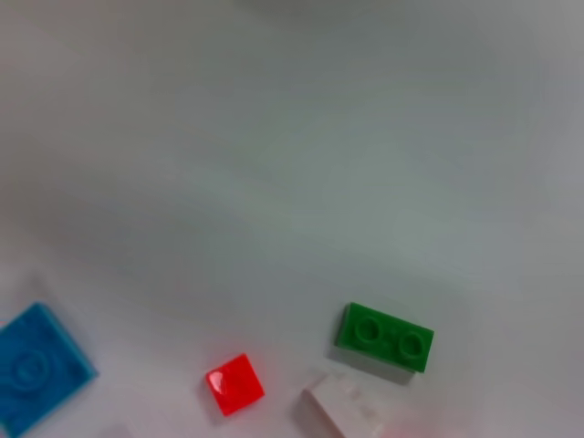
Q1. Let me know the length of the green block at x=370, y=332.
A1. I'd guess 3.1 cm.

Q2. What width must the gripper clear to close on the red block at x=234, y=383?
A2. Best guess: 1.5 cm.

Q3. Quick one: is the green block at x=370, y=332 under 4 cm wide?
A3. Yes

